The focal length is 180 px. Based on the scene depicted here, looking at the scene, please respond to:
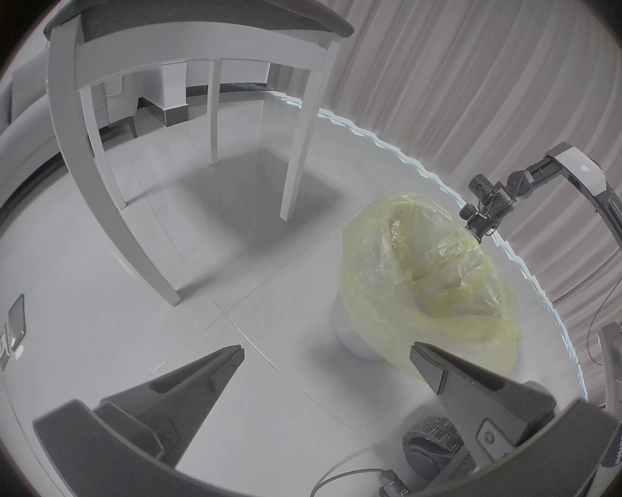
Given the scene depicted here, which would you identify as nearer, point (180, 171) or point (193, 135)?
point (180, 171)

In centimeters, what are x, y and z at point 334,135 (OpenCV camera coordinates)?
(14.4, -74.9, 108.8)

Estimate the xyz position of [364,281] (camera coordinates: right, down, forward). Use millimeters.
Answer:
(51, 31, 168)

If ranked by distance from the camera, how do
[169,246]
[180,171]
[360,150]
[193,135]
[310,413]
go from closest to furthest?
[310,413], [169,246], [180,171], [193,135], [360,150]

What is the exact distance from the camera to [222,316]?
1.017ft

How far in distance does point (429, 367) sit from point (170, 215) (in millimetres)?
568

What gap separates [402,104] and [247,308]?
151.6 centimetres

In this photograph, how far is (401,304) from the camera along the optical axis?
145mm

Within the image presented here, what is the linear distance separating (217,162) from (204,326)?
55.6 centimetres

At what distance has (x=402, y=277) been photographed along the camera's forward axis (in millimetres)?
153

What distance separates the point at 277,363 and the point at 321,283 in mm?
191

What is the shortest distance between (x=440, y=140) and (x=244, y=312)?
58.73 inches

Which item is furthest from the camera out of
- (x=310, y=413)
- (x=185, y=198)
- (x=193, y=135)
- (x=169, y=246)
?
(x=193, y=135)

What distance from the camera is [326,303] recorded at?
37.9 cm

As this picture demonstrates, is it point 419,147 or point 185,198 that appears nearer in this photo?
point 185,198

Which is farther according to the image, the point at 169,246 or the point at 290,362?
the point at 169,246

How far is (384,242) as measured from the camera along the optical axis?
0.570ft

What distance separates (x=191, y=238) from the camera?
0.391 meters

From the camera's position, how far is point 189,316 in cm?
29.3

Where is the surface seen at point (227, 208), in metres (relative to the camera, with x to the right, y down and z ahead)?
(-0.229, -0.111, 0.473)

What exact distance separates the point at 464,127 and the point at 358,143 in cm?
73.4

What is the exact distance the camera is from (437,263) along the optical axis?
0.257 metres

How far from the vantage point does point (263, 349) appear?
29.4 cm
